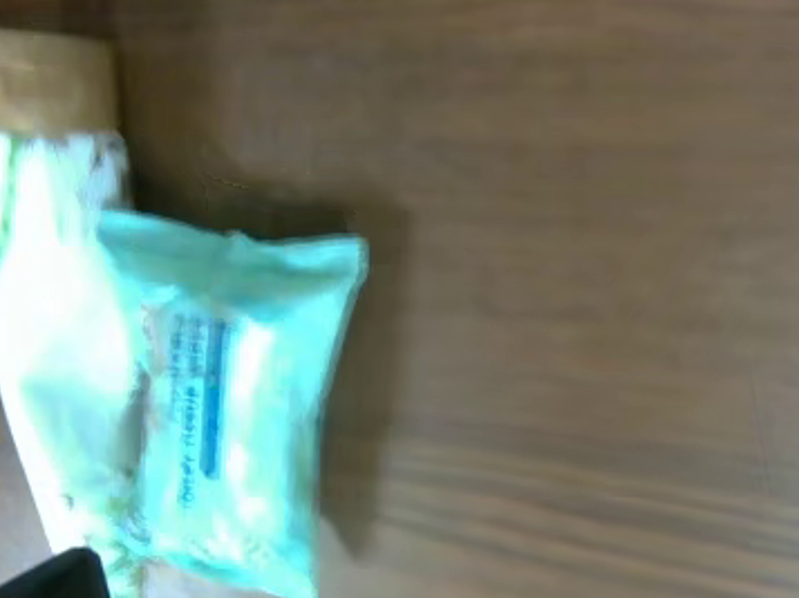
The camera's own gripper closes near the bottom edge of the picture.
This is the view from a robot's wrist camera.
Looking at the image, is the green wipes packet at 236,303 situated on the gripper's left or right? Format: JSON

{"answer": "left"}

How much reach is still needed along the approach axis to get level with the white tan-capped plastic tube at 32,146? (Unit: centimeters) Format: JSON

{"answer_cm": 14.0}

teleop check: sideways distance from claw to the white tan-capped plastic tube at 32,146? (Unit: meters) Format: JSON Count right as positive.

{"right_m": -0.125}

